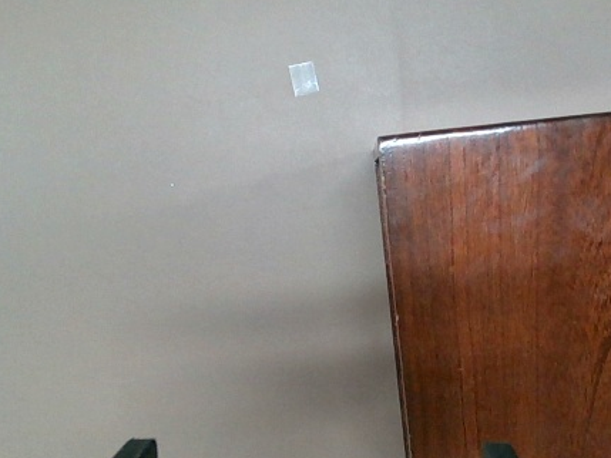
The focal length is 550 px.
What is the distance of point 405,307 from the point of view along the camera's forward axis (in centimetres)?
34.1

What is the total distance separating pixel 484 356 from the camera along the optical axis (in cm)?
33.9

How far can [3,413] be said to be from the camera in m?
0.606

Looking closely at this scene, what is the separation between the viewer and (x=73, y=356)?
59.1 cm

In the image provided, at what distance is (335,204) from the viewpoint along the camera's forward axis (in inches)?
21.57

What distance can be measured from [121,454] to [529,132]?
11.04 inches

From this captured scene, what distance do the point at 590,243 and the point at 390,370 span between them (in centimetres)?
28.5

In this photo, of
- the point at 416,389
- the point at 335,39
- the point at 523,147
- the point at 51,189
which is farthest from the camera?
the point at 51,189

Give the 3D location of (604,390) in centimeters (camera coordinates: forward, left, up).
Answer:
(33.3, -19.2, -10.4)

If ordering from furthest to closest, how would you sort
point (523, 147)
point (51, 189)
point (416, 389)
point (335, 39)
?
point (51, 189), point (335, 39), point (416, 389), point (523, 147)

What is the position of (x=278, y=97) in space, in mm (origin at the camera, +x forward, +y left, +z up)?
(543, 25, 127)

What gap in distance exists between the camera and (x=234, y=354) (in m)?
0.574

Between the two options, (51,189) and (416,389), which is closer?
(416,389)

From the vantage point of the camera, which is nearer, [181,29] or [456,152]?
[456,152]

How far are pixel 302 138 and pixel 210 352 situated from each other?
238 mm

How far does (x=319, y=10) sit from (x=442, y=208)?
0.939 feet

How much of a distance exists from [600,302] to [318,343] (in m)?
0.300

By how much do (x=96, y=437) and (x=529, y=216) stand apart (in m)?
0.504

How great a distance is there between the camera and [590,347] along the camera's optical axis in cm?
33.2

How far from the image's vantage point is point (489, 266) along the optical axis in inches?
13.12

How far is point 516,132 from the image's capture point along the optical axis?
1.063 feet

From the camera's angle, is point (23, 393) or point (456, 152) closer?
point (456, 152)

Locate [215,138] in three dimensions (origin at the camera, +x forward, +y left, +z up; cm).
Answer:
(55.3, 8.6, 8.8)
